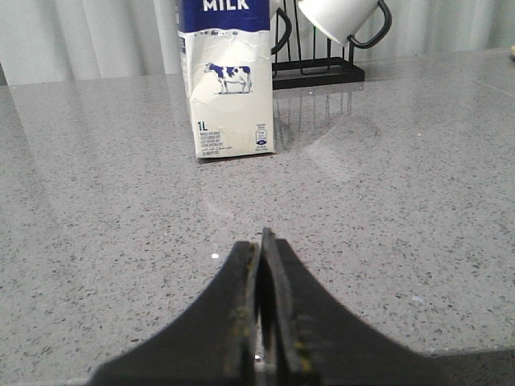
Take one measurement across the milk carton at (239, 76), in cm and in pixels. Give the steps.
Actual size ≈ 7.3 cm
Opposite edges: (184, 79), (271, 75)
Size in the image = √((271 − 184)² + (79 − 75)²) = 87 px
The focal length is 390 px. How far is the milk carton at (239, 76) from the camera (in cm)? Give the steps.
Depth = focal length × actual size ÷ size in the image = 390 × 7.3 ÷ 87 = 32.7 cm
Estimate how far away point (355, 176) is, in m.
0.320
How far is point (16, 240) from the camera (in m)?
0.270
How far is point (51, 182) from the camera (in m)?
0.348
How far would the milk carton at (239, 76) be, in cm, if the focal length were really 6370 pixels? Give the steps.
Depth = focal length × actual size ÷ size in the image = 6370 × 7.3 ÷ 87 = 534.5 cm
